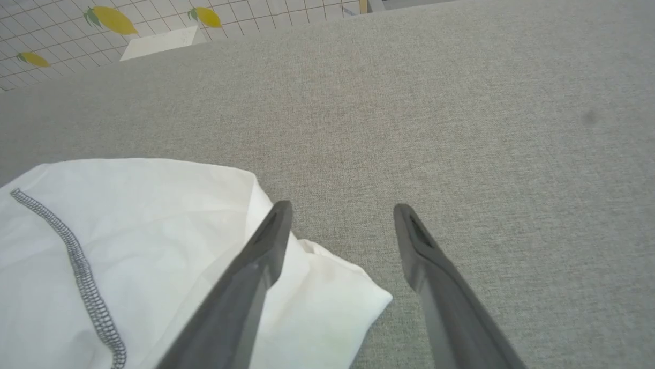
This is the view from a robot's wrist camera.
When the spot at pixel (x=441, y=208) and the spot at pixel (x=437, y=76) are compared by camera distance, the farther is the spot at pixel (x=437, y=76).
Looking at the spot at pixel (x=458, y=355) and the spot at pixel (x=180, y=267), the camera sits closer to the spot at pixel (x=458, y=355).
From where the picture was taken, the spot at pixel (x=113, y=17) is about 27 in away.
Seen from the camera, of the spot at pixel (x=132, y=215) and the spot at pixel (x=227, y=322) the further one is the spot at pixel (x=132, y=215).
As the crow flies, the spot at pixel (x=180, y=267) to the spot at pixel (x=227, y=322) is 5 in.
